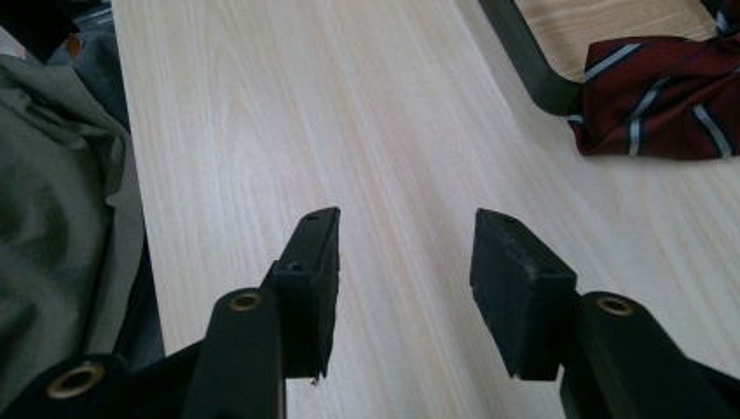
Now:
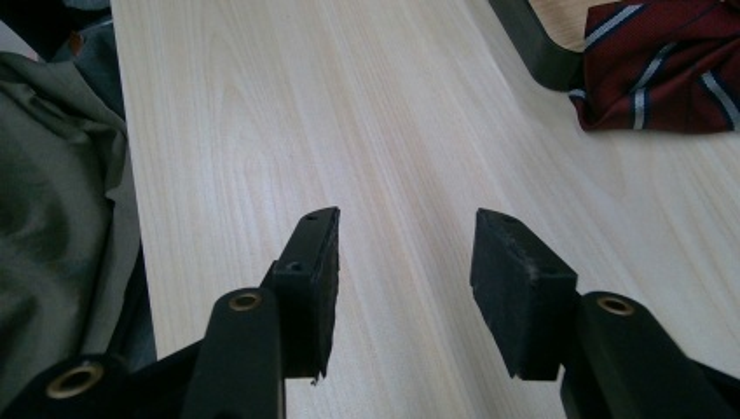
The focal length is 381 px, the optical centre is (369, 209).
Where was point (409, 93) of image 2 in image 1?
[413, 112]
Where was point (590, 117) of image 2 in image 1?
[588, 143]
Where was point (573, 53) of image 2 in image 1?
[573, 83]
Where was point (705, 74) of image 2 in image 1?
[697, 107]
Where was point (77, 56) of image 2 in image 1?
[76, 60]
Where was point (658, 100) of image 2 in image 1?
[653, 130]
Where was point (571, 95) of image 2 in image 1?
[570, 119]
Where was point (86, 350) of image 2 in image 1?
[89, 352]
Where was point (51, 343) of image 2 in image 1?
[51, 350]
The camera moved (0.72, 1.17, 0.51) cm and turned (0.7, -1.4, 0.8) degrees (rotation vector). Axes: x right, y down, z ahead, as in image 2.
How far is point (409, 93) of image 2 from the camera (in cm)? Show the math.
Same point in image 1: (413, 112)
Lens distortion: small
Corrected for the turn = (413, 112) rotated by (-0.7, 1.4, -0.8) degrees = (421, 116)
Shift in y = 116 - 93 = 23 px
Pixels from centre = 116 - 209 = -93 px
Depth = (focal length * move down - pixels from centre * move ahead) / shift = (381 * 1.17 - (-93) * 0.51) / 23 = (445.77 - (-47.43)) / 23 = 493.2 / 23 = 21.4 cm
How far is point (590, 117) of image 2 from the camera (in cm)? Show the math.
Same point in image 1: (588, 143)
Lens distortion: small
Corrected for the turn = (588, 143) rotated by (-0.7, 1.4, -0.8) degrees = (599, 144)
Shift in y = 144 - 117 = 27 px
Pixels from centre = 144 - 209 = -65 px
Depth = (focal length * move down - pixels from centre * move ahead) / shift = (381 * 1.17 - (-65) * 0.51) / 27 = (445.77 - (-33.15)) / 27 = 478.92 / 27 = 17.7 cm
